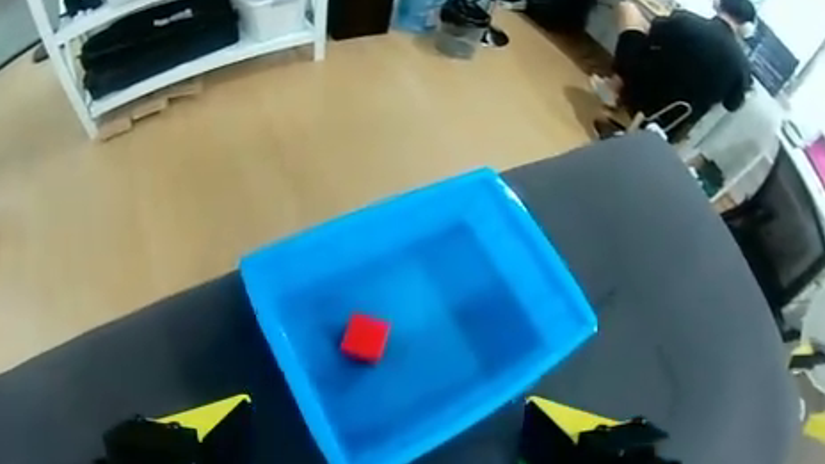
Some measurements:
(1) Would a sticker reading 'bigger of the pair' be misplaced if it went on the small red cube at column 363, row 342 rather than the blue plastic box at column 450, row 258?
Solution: yes
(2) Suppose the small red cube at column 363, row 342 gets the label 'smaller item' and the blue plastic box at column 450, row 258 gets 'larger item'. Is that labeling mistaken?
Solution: no
